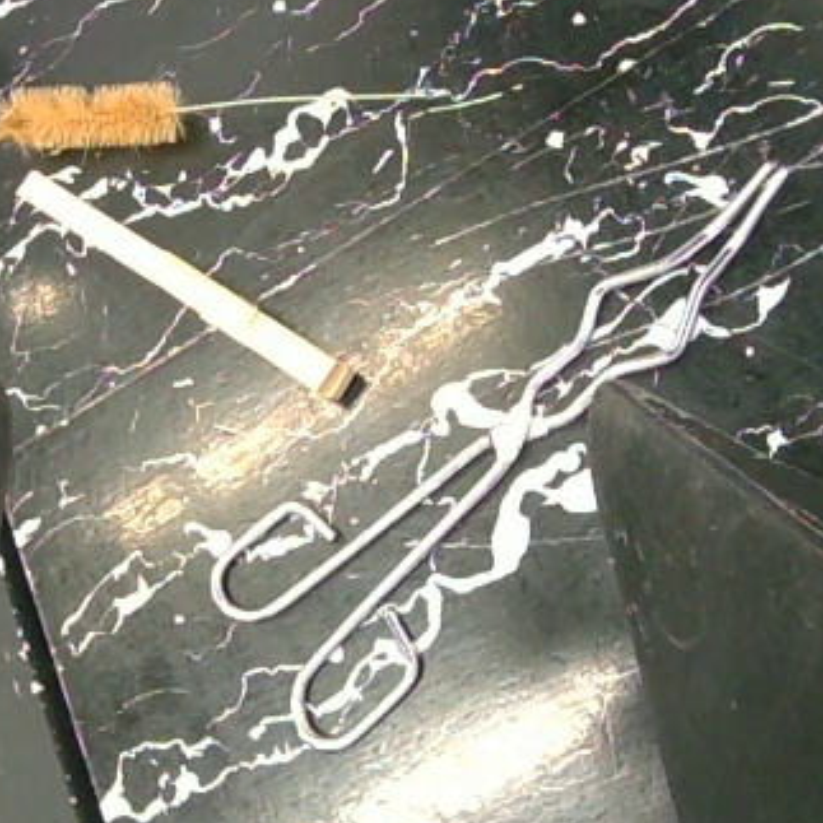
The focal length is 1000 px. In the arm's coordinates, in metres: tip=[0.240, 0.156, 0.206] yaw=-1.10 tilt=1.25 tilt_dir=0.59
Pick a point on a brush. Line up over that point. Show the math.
Brush: at (131, 113)
Where the gripper would land: (518, 535)
Gap right in the image ≈ -0.142 m
Gap up in the image ≈ 0.175 m
Image right, in the arm's axes = (cos(yaw), sin(yaw)) = (cos(-1.10), sin(-1.10)) = (0.454, -0.891)
Image up, in the arm's axes = (-sin(yaw), cos(yaw)) = (0.891, 0.454)
Move = gap right × image right + gap up × image up = -0.142 × (0.454, -0.891) + 0.175 × (0.891, 0.454) = (0.091, 0.206) m
New position = tip + move = (0.240, 0.156) + (0.091, 0.206) = (0.331, 0.362) m
Distance to move = √(0.091² + 0.206²) = 0.225 m
Lined up before the move (within 0.02 m)? 0.225 ≥ 0.02, so no
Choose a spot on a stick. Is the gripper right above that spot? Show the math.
Stick: at (329, 378)
Where the gripper would land: (518, 535)
Gap right in the image ≈ -0.058 m
Gap up in the image ≈ 0.055 m
Image right, in the arm's axes = (cos(yaw), sin(yaw)) = (cos(-1.10), sin(-1.10)) = (0.454, -0.891)
Image up, in the arm's axes = (-sin(yaw), cos(yaw)) = (0.891, 0.454)
Move = gap right × image right + gap up × image up = -0.058 × (0.454, -0.891) + 0.055 × (0.891, 0.454) = (0.023, 0.077) m
New position = tip + move = (0.240, 0.156) + (0.023, 0.077) = (0.263, 0.233) m
Distance to move = √(0.023² + 0.077²) = 0.080 m
Lined up (within 0.02 m)? 0.080 ≥ 0.02, so no
